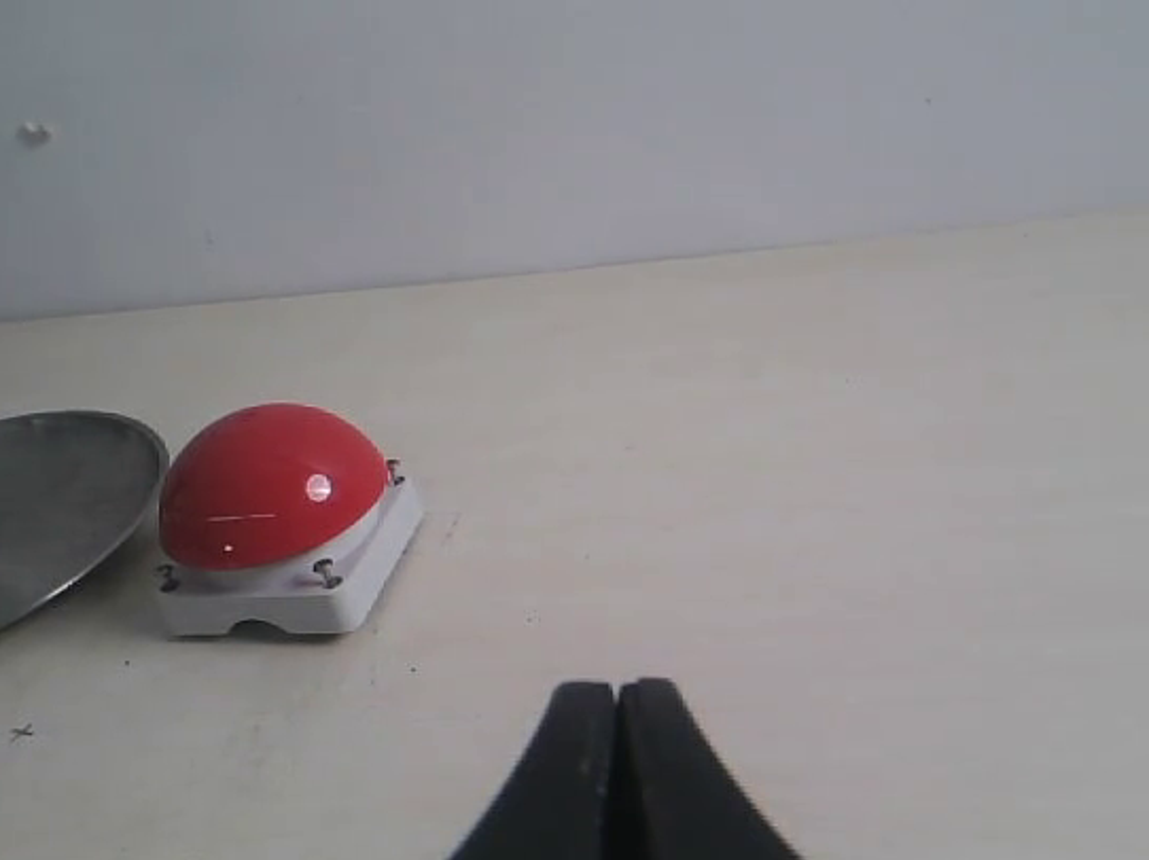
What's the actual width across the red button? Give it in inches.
4.2 inches

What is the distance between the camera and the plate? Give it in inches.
20.4 inches

